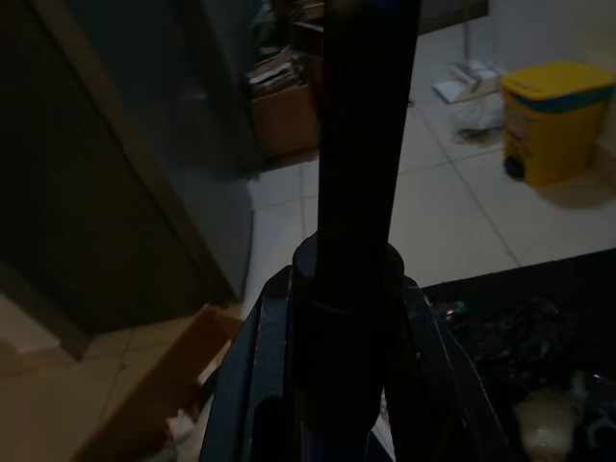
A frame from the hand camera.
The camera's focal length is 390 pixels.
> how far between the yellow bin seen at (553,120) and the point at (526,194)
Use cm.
18.7 centimeters
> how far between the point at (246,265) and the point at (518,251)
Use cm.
65.1 centimeters
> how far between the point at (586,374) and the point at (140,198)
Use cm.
81.0 centimeters
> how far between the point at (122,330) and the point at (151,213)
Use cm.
39.5 centimeters
